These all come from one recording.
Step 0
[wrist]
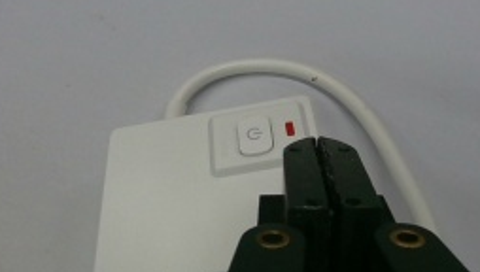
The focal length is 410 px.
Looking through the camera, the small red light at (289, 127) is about 6.2 inches away.
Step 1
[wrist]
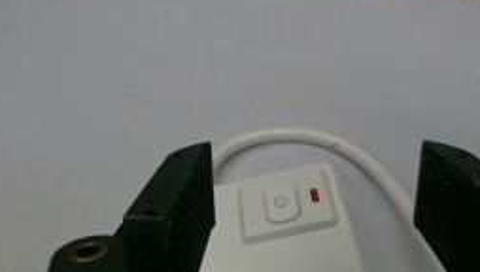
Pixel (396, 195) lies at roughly 6.9 inches from the camera.
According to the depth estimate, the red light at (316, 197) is 6.4 inches from the camera.
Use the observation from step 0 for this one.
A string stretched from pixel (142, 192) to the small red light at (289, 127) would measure 2.4 inches.
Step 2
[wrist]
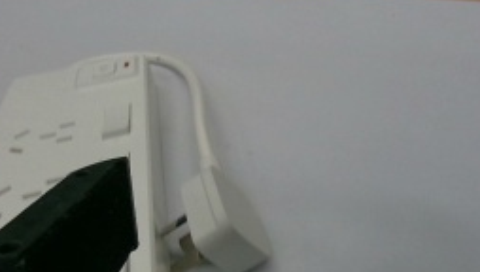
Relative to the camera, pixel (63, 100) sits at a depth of 9.7 inches.
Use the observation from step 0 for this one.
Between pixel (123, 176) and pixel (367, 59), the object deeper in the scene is pixel (367, 59).
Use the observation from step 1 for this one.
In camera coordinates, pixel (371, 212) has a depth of 7.2 inches.
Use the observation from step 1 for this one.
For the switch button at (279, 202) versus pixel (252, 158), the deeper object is pixel (252, 158).
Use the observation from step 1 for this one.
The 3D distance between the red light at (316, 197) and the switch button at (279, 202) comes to 0.6 inches.
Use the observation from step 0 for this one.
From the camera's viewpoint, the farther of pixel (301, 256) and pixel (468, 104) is pixel (468, 104).
